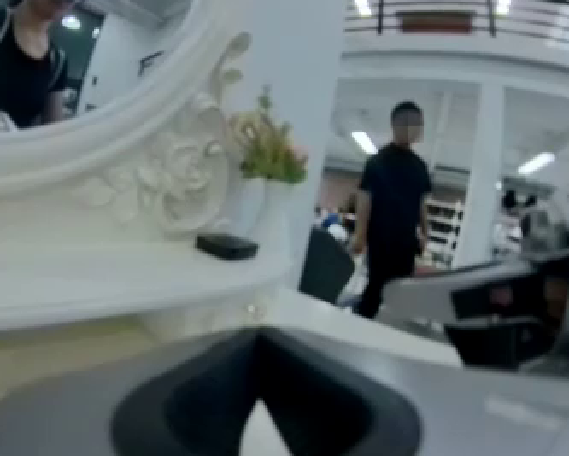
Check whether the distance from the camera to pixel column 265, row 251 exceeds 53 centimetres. No.
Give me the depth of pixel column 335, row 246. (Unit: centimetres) Around 122.8 centimetres.
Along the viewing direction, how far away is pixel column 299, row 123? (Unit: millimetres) Around 644 millimetres.
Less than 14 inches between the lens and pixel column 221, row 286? Yes.
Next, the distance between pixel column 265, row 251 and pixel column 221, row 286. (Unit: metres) Around 0.153 metres.
